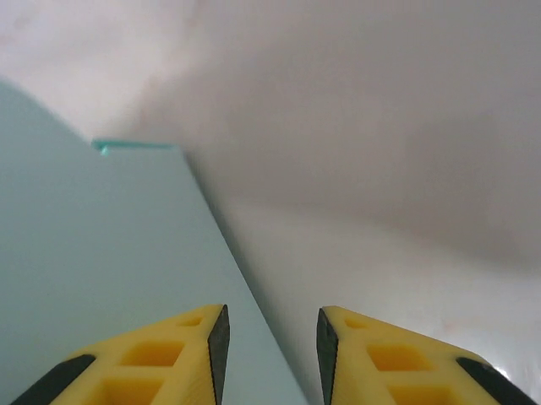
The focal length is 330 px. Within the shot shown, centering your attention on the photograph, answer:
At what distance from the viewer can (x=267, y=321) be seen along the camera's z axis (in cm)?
15.2

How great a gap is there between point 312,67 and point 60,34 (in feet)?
0.51

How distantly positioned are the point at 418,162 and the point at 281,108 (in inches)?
2.22

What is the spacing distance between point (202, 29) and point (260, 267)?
110 millimetres

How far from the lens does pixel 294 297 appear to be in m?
0.14

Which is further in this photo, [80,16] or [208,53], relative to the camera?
[80,16]

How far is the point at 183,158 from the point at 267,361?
102 millimetres

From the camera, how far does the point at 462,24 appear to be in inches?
4.11

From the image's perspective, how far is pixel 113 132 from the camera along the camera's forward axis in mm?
181

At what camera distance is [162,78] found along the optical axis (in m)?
0.16

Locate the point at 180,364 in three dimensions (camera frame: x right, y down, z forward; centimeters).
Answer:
(-1.6, 3.0, 6.1)

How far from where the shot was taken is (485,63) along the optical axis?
103 millimetres

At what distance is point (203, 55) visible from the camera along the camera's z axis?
0.488ft

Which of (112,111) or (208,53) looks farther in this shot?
(112,111)

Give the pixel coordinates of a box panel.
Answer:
(101, 253)

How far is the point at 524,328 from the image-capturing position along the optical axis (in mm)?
108

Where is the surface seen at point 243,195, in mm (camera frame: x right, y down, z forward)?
(-11, -3, 149)

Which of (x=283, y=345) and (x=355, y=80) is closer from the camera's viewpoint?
(x=355, y=80)
